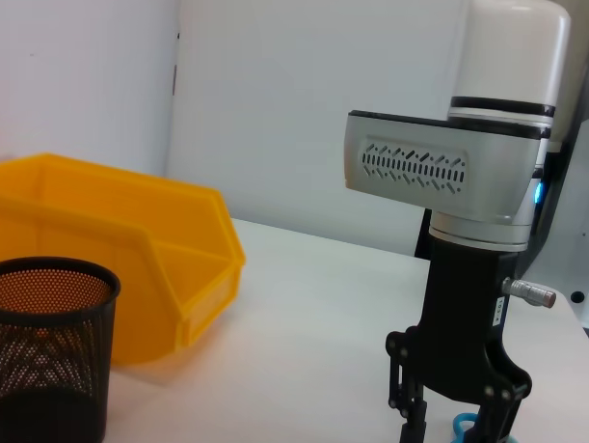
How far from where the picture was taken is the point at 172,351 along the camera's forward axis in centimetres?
43.1

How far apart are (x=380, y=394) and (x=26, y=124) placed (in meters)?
0.41

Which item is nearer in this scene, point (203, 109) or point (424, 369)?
point (424, 369)

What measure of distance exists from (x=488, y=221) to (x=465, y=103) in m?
0.06

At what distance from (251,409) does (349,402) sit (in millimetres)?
78

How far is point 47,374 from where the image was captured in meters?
0.32

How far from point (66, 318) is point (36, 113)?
0.34m

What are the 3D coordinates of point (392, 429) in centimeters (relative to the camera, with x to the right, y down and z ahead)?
(7.1, 15.1, 43.0)

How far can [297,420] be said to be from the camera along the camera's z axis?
16.63 inches

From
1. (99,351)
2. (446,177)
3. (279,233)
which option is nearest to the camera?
(446,177)

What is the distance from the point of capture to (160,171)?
0.90 m

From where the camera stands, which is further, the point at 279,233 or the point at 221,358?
the point at 279,233

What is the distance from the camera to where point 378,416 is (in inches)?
17.44

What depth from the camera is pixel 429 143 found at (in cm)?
28.7

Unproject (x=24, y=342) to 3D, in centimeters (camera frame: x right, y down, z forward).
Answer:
(-14.1, 6.3, 30.9)

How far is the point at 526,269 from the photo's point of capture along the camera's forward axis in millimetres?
2002

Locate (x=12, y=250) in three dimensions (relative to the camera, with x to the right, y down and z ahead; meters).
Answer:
(-0.212, 0.022, 0.443)

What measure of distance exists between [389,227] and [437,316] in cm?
54.6

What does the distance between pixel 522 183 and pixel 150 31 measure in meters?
0.62

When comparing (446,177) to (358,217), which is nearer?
(446,177)

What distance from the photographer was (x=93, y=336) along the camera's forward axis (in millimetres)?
329

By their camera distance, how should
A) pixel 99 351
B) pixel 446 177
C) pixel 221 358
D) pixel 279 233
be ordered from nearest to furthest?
pixel 446 177 < pixel 99 351 < pixel 221 358 < pixel 279 233

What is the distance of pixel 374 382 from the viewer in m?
0.49
